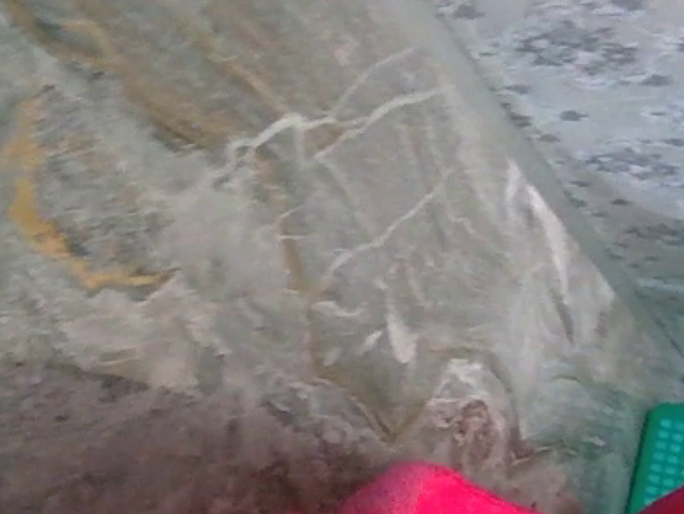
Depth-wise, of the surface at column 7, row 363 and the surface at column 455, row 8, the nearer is the surface at column 7, row 363.
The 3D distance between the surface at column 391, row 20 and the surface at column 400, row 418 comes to 15 centimeters.
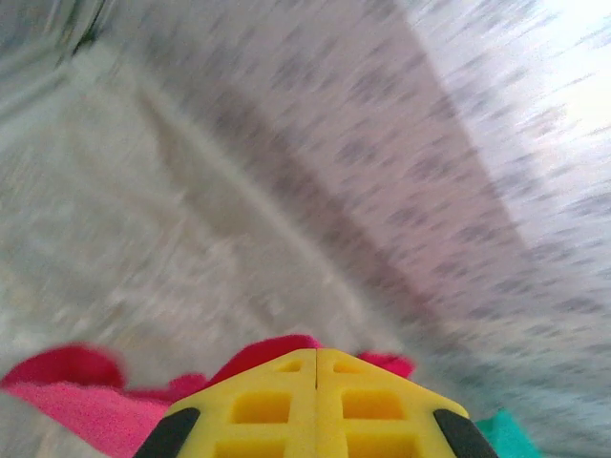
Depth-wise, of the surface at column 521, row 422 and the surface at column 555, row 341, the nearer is the surface at column 555, row 341.
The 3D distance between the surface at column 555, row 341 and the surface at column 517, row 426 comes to 24 centimeters.
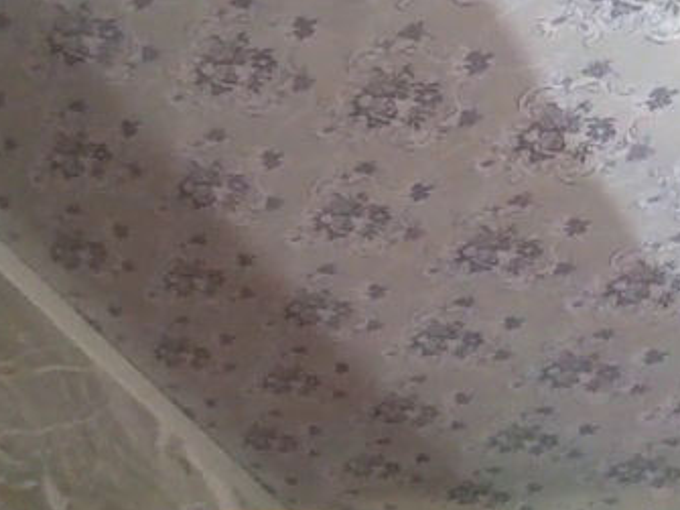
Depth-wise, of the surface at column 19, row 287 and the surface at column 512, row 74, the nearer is the surface at column 512, row 74.
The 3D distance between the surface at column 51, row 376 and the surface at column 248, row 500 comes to 22 centimeters.
